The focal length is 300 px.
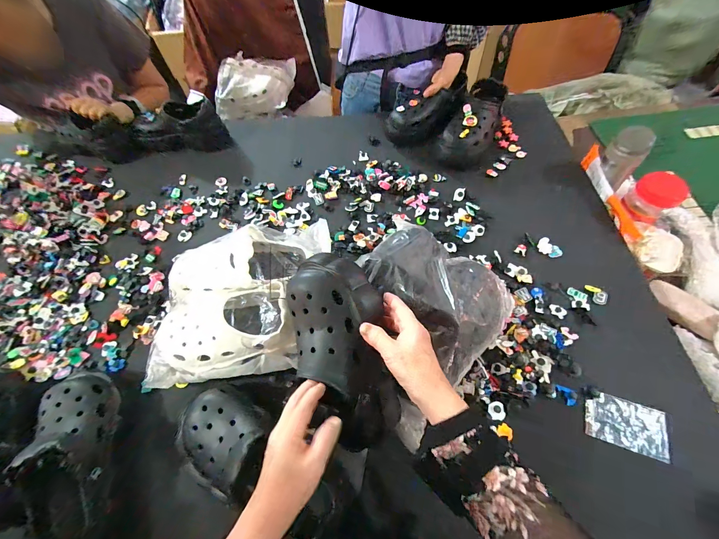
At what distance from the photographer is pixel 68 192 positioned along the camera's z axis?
2.433 feet

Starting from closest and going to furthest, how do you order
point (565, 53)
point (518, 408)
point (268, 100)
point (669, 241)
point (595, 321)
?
point (518, 408) < point (595, 321) < point (669, 241) < point (268, 100) < point (565, 53)

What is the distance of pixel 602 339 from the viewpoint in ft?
1.741

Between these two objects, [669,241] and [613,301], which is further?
[669,241]

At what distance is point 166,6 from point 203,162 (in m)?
1.724

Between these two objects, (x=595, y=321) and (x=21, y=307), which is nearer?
(x=595, y=321)

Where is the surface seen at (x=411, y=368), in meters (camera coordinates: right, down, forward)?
(0.058, 0.109, 0.334)

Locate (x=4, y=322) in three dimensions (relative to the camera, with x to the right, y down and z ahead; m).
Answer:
(-0.711, 0.107, 0.606)

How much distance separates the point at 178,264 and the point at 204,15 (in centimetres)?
110.9

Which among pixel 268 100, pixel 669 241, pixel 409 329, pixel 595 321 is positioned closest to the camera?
pixel 409 329

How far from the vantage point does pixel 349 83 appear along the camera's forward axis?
0.858m

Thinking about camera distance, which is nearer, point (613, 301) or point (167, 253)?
point (613, 301)

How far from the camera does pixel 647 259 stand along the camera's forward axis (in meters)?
0.649

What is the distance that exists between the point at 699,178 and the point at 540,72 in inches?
57.73

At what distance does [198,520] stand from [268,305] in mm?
388

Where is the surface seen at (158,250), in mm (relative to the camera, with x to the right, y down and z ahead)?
(-449, -42, 677)

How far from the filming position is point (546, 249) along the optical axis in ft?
2.044

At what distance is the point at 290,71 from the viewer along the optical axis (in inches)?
47.75

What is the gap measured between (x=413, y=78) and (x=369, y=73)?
0.116 meters

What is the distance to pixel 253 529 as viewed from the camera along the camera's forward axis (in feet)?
0.913

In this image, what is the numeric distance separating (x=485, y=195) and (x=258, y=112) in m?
0.872

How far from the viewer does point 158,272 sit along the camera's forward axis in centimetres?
65.0

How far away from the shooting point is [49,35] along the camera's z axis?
2.358 ft
